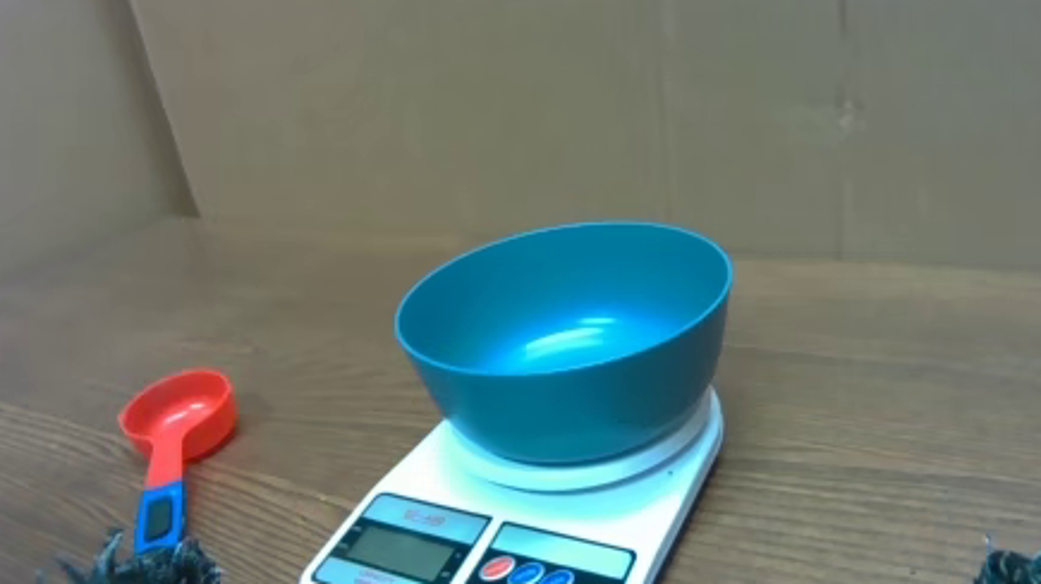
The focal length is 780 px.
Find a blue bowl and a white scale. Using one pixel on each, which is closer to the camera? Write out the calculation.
Blue bowl: pixel (563, 324), depth ≈ 46.7 cm
White scale: pixel (494, 558), depth ≈ 34.1 cm
Comparison: 34.1 < 46.7
Closer to the camera: white scale
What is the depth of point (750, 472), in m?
0.400
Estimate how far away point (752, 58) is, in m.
0.600
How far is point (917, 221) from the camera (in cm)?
59.3
